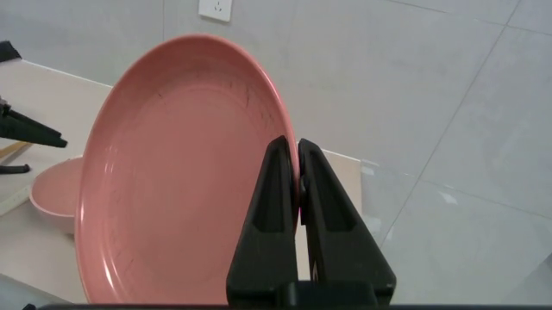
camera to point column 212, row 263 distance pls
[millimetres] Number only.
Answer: 147
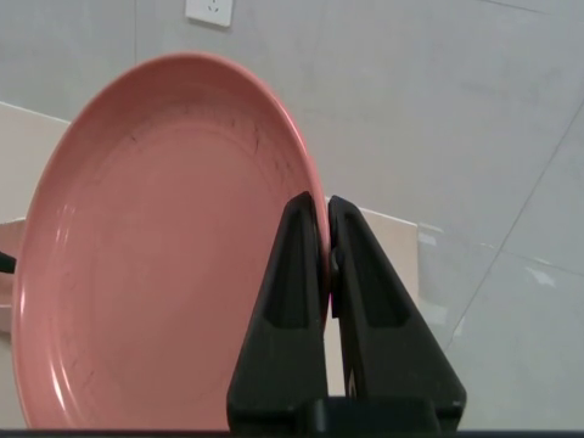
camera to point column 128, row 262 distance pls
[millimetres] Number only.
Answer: 184
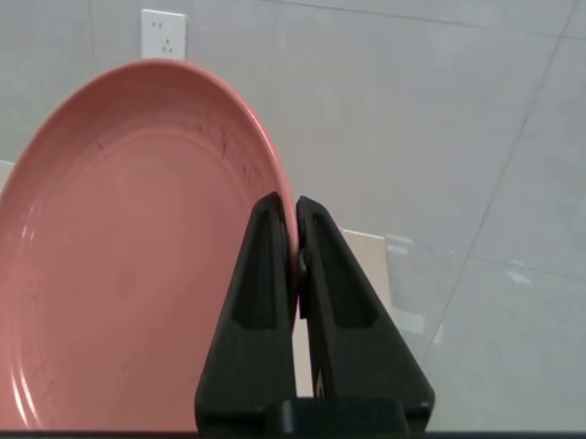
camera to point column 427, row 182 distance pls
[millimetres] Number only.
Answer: 728
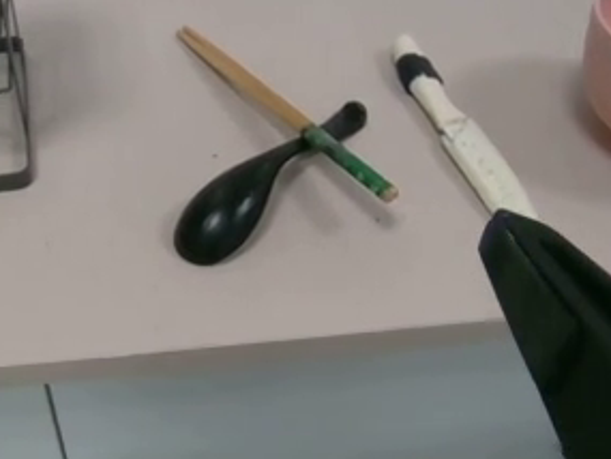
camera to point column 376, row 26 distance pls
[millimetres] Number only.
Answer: 559
